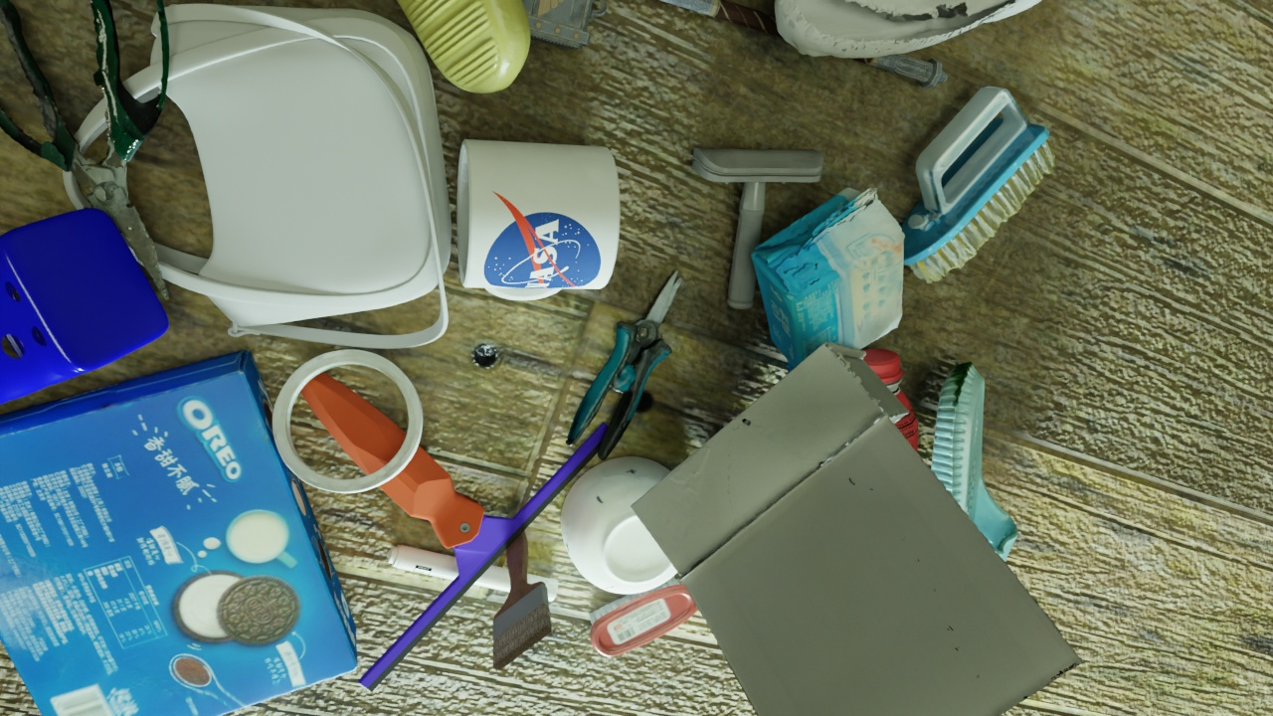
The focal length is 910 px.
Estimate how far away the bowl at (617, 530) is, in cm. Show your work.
Edges: (618, 457), (618, 595)
Real span: about 10.5 cm
Span in the image = 595 - 457 = 138 px
Distance = focal length * real span / span in the image = 910 * 10.5 / 138 = 69.2 cm
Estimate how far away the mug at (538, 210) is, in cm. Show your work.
Edges: (457, 220), (620, 220)
Real span: about 10.6 cm
Span in the image = 620 - 457 = 163 px
Distance = focal length * real span / span in the image = 910 * 10.6 / 163 = 59.2 cm
